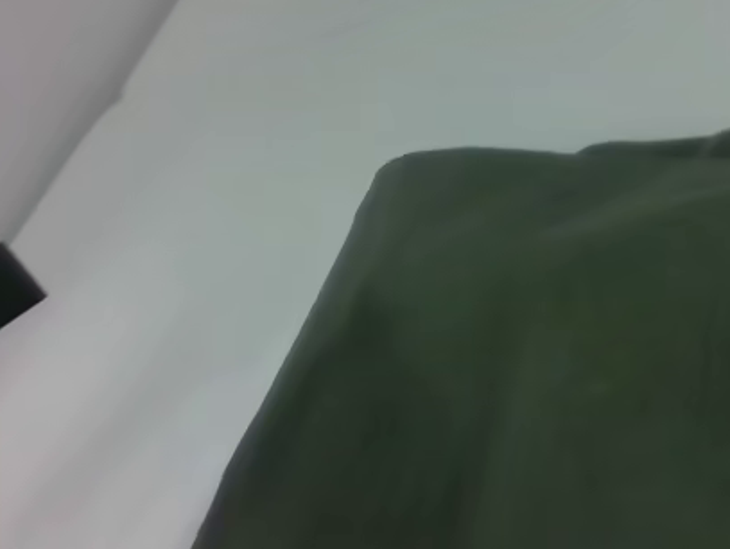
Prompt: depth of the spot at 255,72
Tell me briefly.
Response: Maybe 63.6 centimetres.

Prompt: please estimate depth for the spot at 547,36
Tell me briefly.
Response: Looks like 42.0 centimetres.

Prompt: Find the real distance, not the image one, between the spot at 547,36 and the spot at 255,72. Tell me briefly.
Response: Approximately 25.5 centimetres.

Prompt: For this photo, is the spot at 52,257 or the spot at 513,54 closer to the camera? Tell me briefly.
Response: the spot at 513,54

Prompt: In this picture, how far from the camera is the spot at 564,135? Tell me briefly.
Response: The spot at 564,135 sits about 37.3 centimetres away.

